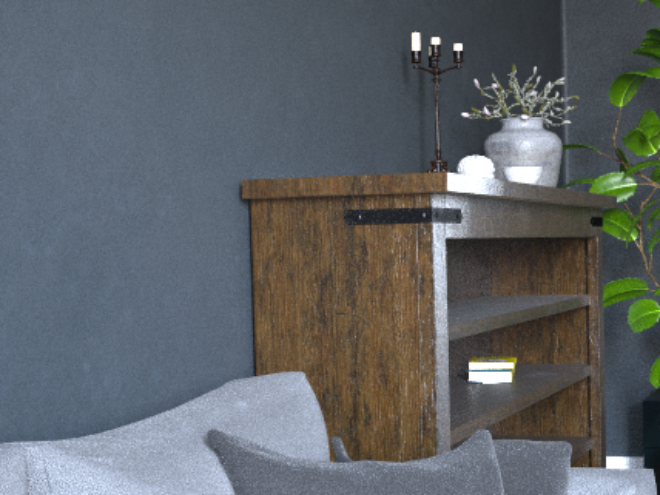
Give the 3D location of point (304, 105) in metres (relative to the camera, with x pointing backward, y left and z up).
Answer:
(-3.28, 0.06, 0.33)

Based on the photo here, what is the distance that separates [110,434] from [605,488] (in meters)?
0.91

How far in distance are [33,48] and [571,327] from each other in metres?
2.64

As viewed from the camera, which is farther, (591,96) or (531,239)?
(591,96)

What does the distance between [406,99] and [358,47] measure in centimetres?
39

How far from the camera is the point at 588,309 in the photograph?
14.7 feet

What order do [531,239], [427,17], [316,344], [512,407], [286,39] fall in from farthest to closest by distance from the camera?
1. [531,239]
2. [427,17]
3. [512,407]
4. [286,39]
5. [316,344]

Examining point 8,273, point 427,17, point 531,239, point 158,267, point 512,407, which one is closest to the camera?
point 8,273

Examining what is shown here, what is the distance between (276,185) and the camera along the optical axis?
288cm

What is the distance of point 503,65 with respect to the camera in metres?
4.99

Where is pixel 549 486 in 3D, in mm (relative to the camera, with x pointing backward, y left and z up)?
(-2311, -377, -411)

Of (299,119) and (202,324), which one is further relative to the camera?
(299,119)

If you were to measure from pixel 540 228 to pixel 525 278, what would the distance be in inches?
35.9

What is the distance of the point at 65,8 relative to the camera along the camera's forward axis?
2.36m

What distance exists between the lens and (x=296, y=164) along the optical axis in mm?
3225

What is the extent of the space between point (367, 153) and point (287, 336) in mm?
888

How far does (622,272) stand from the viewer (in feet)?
19.1

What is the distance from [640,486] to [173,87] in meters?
1.16

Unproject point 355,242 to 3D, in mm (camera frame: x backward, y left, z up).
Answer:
(-2856, -54, 9)

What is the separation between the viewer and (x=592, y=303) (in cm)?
442

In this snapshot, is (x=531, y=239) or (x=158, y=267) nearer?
(x=158, y=267)

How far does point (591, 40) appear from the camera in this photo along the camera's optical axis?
5869mm

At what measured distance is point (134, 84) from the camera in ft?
8.38
